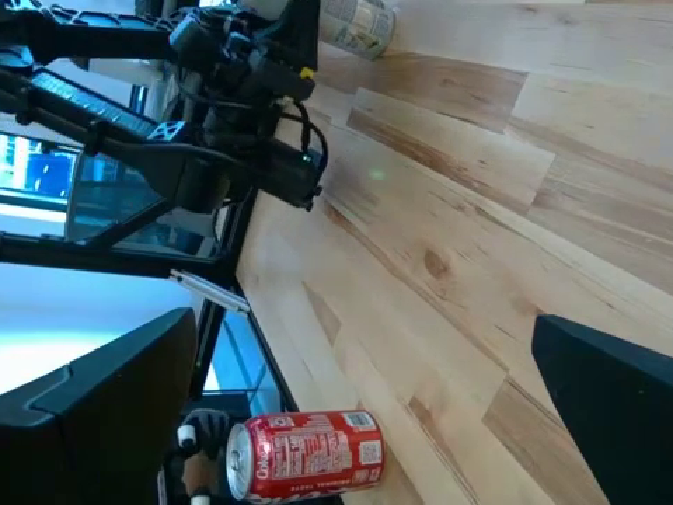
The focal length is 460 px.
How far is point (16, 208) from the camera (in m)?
2.970
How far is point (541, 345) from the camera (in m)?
0.105
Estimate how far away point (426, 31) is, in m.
0.413
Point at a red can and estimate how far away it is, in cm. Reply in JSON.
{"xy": [303, 456], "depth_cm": 34.7}
